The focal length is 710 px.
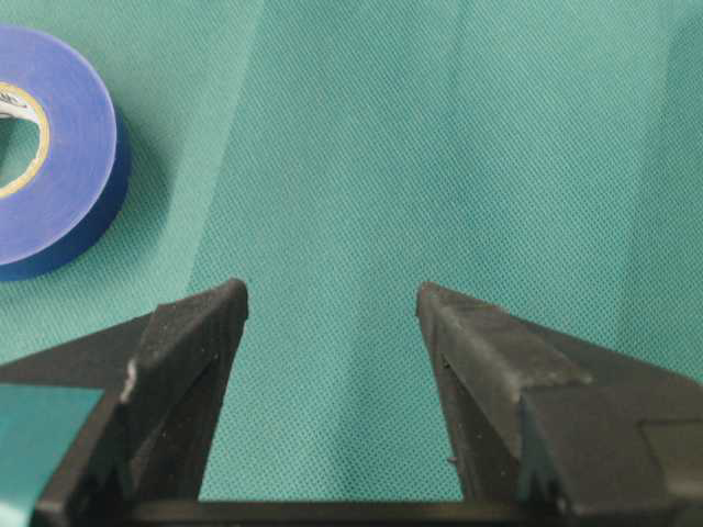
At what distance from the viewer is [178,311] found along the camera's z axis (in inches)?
4.88

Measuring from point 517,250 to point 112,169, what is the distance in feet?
0.408

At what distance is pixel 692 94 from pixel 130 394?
221 mm

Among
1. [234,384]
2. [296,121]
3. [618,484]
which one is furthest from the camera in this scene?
[296,121]

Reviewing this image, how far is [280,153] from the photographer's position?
22.8cm

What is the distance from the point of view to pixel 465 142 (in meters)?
0.232

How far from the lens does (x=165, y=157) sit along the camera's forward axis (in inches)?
8.89

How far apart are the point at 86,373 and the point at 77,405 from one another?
0.034ft

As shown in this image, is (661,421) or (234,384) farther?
(234,384)

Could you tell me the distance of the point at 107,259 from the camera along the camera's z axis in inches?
8.55

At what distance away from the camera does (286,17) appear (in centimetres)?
23.9

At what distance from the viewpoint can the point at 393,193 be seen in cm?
22.6

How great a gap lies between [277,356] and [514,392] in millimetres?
125

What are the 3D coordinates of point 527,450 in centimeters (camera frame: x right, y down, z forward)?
(2.3, 2.3, 9.2)

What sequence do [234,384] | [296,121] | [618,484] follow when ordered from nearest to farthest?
[618,484] < [234,384] < [296,121]

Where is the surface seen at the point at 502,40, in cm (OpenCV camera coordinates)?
(5.3, -7.9, 24.1)

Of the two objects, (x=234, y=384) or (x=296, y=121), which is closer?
(x=234, y=384)

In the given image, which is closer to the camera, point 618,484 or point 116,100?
point 618,484

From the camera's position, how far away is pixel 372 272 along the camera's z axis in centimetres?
22.0

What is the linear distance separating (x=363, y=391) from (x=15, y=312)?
10.6 cm

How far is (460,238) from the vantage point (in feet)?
0.734

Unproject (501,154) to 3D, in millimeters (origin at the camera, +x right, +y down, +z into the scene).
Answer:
(50, -39, 231)

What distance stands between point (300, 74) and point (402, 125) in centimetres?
3.8
